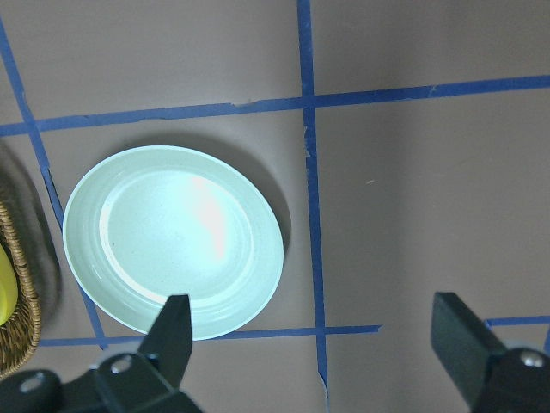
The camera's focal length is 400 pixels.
the plate at (173, 242) offset from the fingertips along pointing direction = 0.210 m
L/R offset from the gripper to the plate at (173, 242) = 0.118 m left
